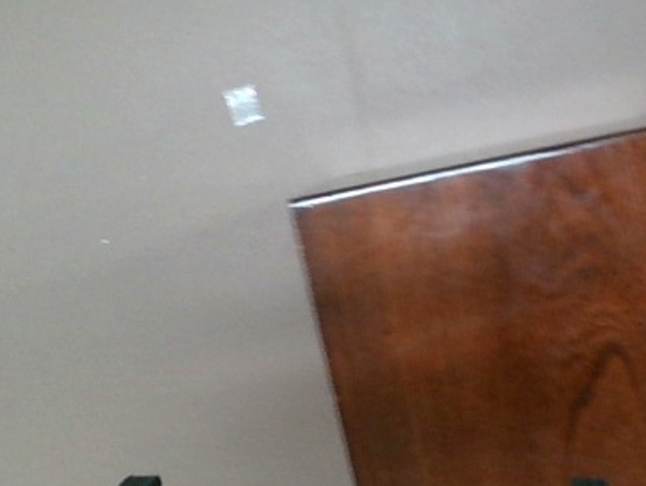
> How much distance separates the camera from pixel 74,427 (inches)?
Approx. 25.1 inches.
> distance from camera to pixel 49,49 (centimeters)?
Approx. 59.2 centimeters.
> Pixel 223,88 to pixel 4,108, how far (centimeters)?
Approx. 18.4 centimeters.
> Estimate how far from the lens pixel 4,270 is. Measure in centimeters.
Approx. 62.5 centimeters.
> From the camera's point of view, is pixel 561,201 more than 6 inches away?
Yes.
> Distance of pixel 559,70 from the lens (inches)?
Approx. 21.4 inches.
